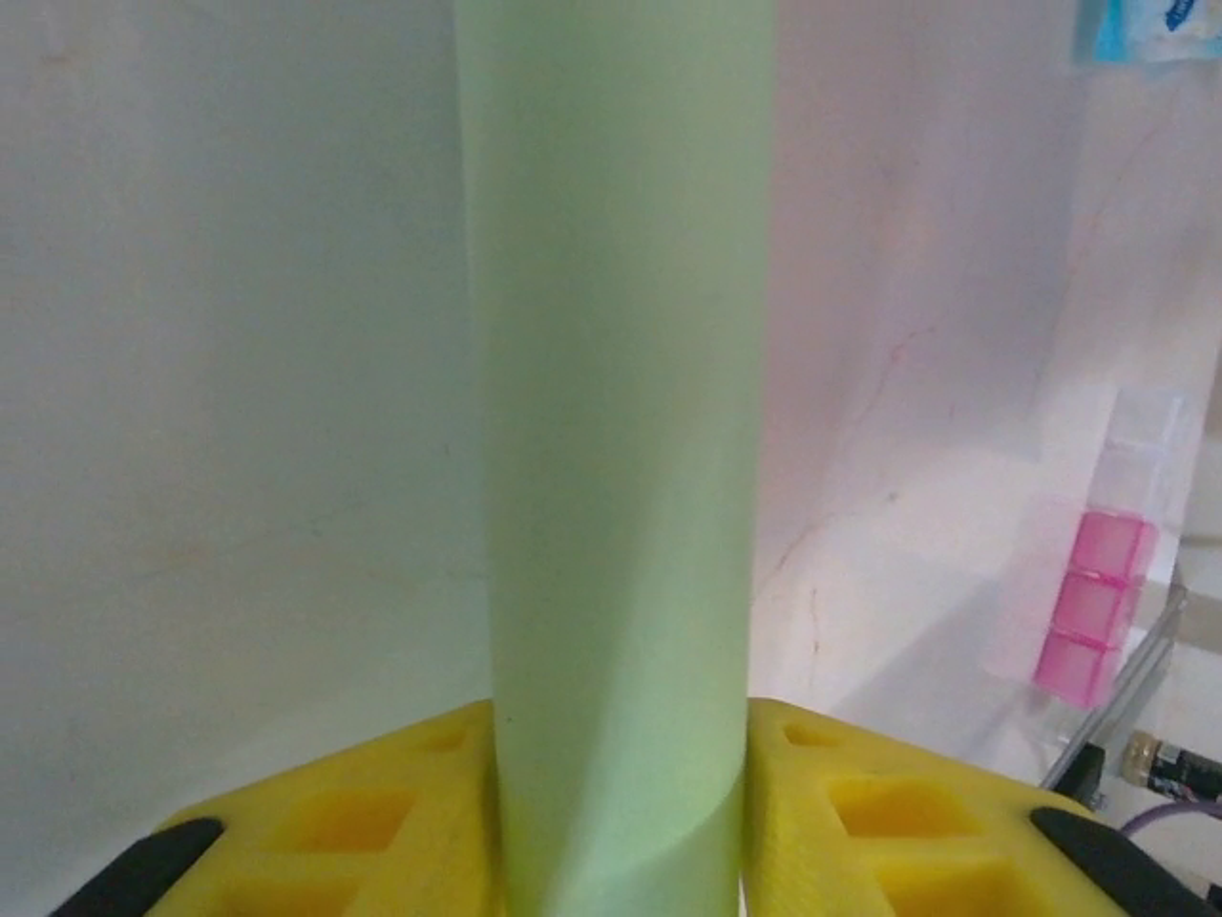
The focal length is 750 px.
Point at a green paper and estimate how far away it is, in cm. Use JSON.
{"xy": [617, 119], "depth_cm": 5.3}
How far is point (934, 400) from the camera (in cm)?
20.8
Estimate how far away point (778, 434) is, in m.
0.16
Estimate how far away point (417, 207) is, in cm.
9.6
